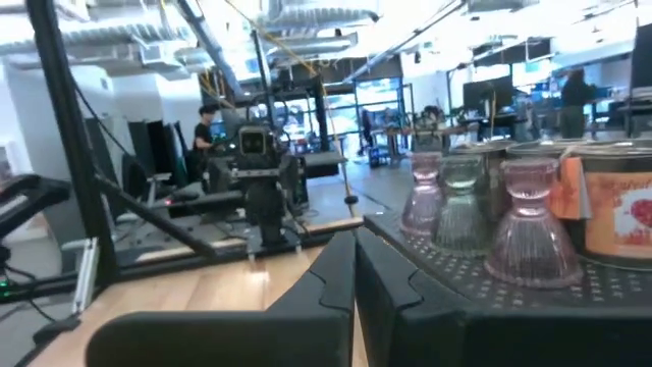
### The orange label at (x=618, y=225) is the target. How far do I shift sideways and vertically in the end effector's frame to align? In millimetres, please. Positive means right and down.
[212, 59]

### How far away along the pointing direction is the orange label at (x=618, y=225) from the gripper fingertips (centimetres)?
12.5

